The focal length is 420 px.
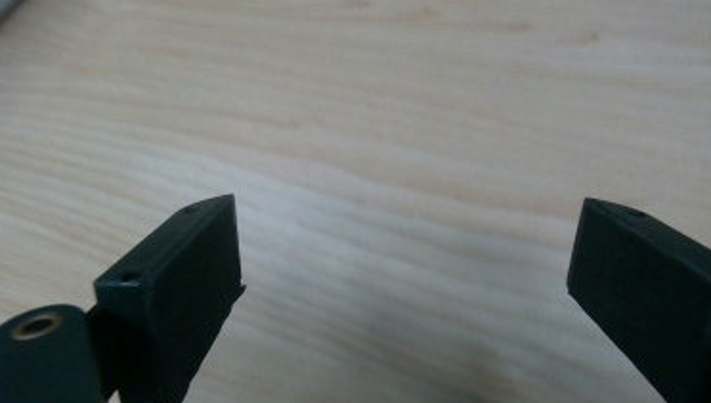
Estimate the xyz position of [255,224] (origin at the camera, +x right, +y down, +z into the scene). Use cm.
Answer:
(-3.8, 0.9, 15.7)

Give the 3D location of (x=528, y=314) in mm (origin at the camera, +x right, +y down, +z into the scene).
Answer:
(56, 36, 133)

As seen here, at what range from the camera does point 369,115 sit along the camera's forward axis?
18.3 cm

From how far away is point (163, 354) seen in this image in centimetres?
6.6

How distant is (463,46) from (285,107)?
92 millimetres

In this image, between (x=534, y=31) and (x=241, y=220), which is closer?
(x=241, y=220)

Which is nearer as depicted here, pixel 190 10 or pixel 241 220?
pixel 241 220

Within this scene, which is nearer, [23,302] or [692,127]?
[23,302]

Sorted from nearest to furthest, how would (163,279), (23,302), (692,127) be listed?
(163,279), (23,302), (692,127)

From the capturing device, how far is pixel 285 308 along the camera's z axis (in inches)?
5.46

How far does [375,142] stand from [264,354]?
9.2cm

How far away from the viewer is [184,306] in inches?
2.82

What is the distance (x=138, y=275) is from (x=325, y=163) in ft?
0.368

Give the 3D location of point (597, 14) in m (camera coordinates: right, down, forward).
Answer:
(0.125, -0.097, 0.211)

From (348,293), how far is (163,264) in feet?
0.268

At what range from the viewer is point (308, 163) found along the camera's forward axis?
170 mm

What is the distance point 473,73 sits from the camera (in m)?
0.193

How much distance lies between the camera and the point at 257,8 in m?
0.231

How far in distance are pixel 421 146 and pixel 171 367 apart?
0.129 metres

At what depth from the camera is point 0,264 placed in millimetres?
154

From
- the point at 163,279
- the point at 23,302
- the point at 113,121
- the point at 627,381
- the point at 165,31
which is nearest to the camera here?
the point at 163,279

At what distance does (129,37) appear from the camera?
22.3 cm

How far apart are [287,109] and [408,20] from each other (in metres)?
0.085
